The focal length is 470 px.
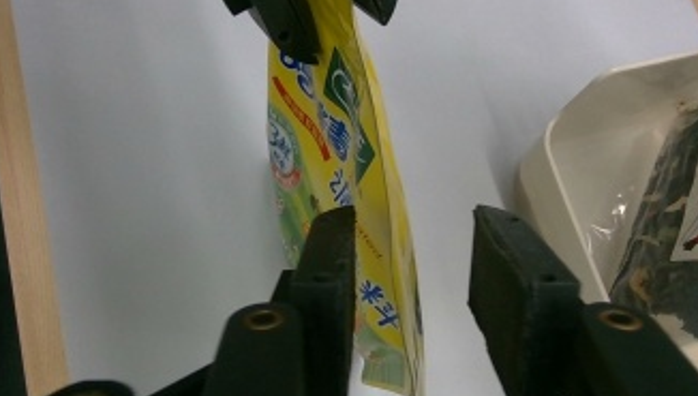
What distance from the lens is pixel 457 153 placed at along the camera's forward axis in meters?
0.307

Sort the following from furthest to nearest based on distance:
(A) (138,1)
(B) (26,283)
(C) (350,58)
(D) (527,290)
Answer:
(A) (138,1), (B) (26,283), (C) (350,58), (D) (527,290)

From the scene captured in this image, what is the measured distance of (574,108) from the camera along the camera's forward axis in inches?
10.21

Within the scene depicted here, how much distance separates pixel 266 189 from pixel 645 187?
0.257 metres

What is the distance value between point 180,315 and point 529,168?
0.727 feet

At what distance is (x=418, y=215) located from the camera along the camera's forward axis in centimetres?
29.1

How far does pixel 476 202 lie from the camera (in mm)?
298

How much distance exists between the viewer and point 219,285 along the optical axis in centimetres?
26.4

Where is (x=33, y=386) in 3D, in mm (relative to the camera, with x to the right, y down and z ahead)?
(-160, 96, 242)

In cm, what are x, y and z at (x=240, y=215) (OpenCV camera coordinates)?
(-6.3, 1.0, 27.8)

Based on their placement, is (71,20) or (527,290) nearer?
(527,290)

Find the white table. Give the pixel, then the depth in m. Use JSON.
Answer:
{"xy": [138, 118], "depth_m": 0.288}

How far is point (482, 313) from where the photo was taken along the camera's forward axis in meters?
0.093

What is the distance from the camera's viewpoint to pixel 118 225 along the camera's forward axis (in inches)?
10.56

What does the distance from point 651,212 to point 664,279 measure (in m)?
0.048

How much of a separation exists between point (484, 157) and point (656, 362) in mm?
260

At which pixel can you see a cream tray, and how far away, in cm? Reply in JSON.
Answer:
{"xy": [609, 118], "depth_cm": 29.2}

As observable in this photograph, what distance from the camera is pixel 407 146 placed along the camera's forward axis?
0.998 ft

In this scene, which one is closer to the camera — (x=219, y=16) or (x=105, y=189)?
(x=105, y=189)

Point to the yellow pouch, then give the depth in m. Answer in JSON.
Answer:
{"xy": [337, 159], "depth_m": 0.150}
